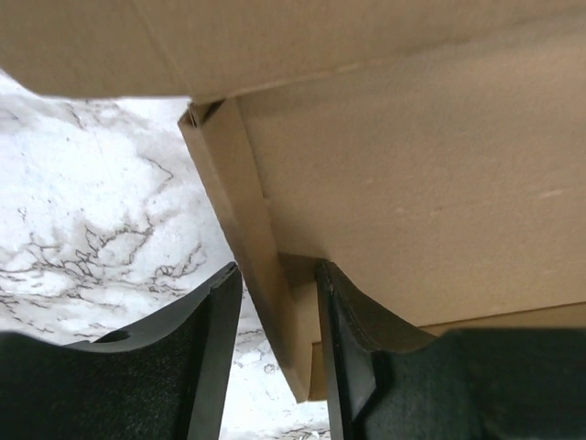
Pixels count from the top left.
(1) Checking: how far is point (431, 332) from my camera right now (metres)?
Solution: 0.174 metres
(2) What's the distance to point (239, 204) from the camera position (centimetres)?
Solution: 11.0 centimetres
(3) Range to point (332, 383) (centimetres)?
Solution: 9.9 centimetres
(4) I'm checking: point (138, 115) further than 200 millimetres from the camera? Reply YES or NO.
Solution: NO
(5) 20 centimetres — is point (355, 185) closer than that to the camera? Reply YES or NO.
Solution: YES
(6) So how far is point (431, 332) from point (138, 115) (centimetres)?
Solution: 16.8 centimetres
